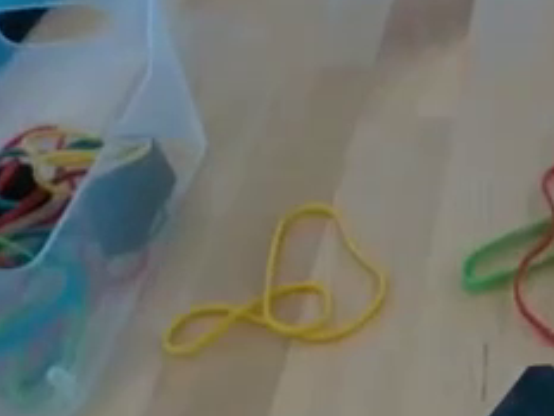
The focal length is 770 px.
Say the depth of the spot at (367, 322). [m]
0.282 m
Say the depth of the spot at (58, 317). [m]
0.292 m
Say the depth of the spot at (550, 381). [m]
0.093 m
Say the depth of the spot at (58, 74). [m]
0.487 m
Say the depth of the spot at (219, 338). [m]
0.299 m
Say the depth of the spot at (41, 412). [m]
0.288 m
